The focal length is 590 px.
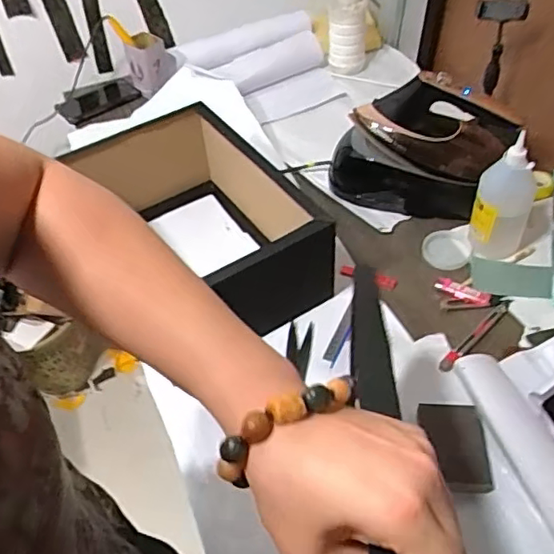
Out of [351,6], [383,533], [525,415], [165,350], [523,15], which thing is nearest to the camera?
[383,533]

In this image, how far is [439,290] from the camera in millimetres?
856

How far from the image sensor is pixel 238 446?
281mm

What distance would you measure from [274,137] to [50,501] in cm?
102.7

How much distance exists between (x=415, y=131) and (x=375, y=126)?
0.063 metres

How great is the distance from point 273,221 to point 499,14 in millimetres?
479

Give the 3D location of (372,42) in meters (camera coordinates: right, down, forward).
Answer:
(0.216, -0.530, 1.338)

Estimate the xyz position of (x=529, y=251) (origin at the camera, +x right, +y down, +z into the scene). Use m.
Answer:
(0.384, -0.038, 0.901)

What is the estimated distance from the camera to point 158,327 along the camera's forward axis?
316 mm

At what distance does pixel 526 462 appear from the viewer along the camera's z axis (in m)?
0.664

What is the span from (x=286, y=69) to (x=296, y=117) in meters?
0.184

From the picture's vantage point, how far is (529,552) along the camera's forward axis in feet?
2.015

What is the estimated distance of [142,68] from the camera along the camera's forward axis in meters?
1.244

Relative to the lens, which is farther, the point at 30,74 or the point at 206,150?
the point at 30,74

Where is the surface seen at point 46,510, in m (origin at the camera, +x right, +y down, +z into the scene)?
(-0.094, 0.095, 0.243)

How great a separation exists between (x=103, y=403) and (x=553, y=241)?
123.6 centimetres

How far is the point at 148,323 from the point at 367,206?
72.2 cm

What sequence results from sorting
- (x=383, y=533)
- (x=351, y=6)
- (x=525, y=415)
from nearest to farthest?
(x=383, y=533)
(x=525, y=415)
(x=351, y=6)

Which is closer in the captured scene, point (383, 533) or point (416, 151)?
point (383, 533)

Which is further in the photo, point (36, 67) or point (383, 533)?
point (36, 67)

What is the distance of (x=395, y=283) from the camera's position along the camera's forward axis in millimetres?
876

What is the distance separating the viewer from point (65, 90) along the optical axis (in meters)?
1.326

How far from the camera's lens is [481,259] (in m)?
0.881
